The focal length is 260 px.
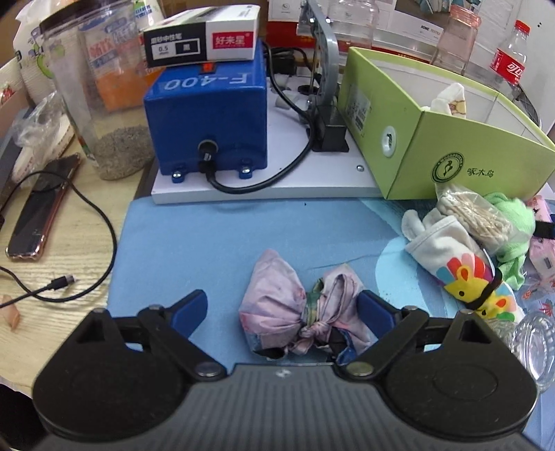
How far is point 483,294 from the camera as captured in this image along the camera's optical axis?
151 mm

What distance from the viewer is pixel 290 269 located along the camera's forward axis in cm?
15.1

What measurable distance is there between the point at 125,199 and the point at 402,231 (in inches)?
10.40

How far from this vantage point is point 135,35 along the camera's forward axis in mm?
150

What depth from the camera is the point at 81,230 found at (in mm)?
197

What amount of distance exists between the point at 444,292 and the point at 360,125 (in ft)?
0.565

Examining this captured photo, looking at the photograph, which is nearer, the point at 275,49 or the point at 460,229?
the point at 460,229

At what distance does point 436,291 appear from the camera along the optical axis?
0.597 feet

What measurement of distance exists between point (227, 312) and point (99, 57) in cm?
23.3

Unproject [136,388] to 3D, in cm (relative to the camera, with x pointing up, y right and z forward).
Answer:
(-3.7, -3.5, 4.5)

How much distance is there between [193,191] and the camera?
0.668ft

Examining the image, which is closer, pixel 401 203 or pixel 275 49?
pixel 401 203

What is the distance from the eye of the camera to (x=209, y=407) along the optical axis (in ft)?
0.146

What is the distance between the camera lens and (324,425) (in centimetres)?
4.1

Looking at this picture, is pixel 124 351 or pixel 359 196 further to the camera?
pixel 359 196

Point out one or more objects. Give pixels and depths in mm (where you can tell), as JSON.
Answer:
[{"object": "phone", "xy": [38, 212]}, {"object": "white board", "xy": [265, 193], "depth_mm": 214}, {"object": "clear jar", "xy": [100, 90]}, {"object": "white printed glove", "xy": [451, 253], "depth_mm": 166}, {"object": "green towel", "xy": [513, 222]}]

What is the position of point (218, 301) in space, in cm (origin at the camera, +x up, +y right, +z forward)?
(-4.8, -4.6, 16.9)

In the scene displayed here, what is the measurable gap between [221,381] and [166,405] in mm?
16
